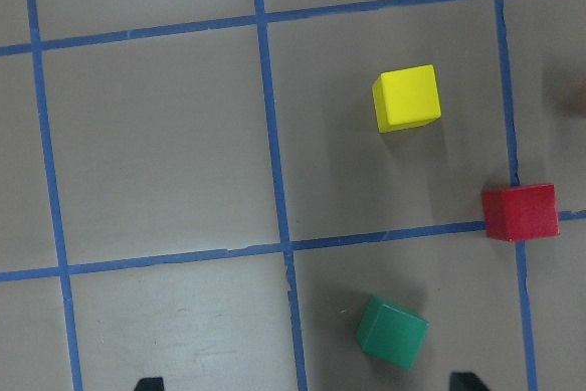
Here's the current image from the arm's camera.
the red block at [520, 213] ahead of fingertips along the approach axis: 0.277m
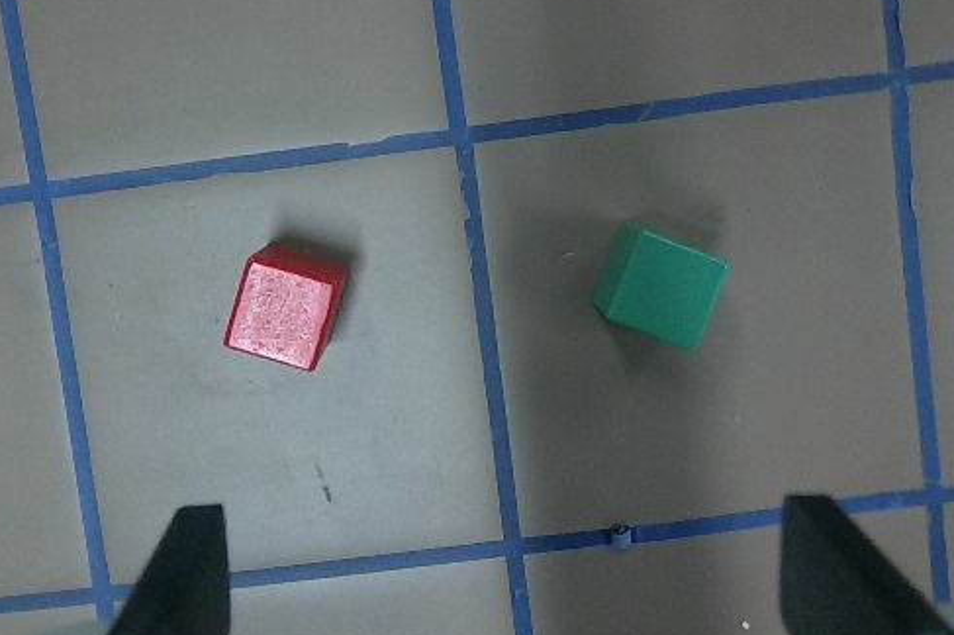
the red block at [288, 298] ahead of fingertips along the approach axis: 0.301m
